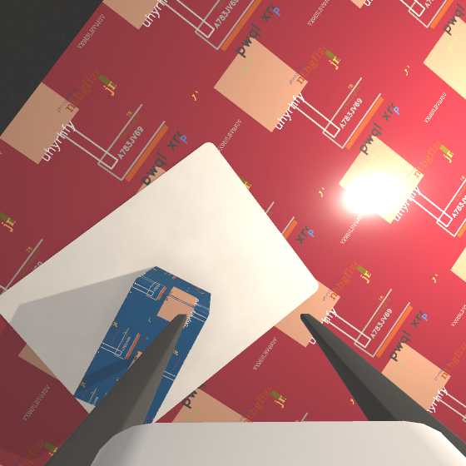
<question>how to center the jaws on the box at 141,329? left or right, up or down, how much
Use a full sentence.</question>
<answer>To point right at the box, I need to shift 10 cm to the left and 4 cm down.</answer>
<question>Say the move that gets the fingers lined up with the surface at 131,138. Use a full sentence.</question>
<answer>The sideways and vertical offset from the gripper's axis to the surface at 131,138 is 14 cm to the left and 18 cm up.</answer>
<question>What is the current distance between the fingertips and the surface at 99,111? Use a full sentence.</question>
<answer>From the fingertips, the distance to the surface at 99,111 comes to 30 cm.</answer>
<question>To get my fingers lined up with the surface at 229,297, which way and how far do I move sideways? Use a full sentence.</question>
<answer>In the left-right direction, the surface at 229,297 is displaced from the claw by 1 cm to the left.</answer>
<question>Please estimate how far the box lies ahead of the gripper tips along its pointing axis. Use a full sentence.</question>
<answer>Moving straight along its axis, the tool tip reaches the level of the box after 5 cm.</answer>
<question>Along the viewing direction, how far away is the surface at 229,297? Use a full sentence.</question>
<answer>The distance from the camera to the surface at 229,297 is 28 cm.</answer>
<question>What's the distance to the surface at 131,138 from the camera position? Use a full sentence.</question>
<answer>The surface at 131,138 sits 27 cm from the camera.</answer>
